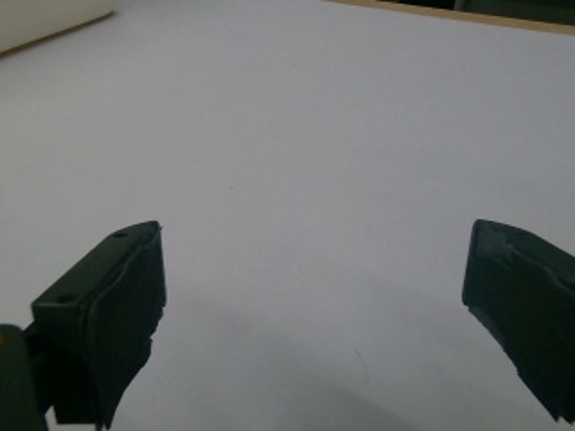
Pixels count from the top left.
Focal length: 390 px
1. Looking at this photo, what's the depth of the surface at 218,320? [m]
About 0.146 m from the camera.
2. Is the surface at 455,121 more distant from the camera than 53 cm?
No.
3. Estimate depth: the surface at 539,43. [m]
The surface at 539,43 sits about 0.336 m away.
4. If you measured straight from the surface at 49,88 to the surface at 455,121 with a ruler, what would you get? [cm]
About 29.0 cm.
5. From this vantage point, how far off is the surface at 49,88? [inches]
The depth is 11.3 in.
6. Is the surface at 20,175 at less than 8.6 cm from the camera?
No.
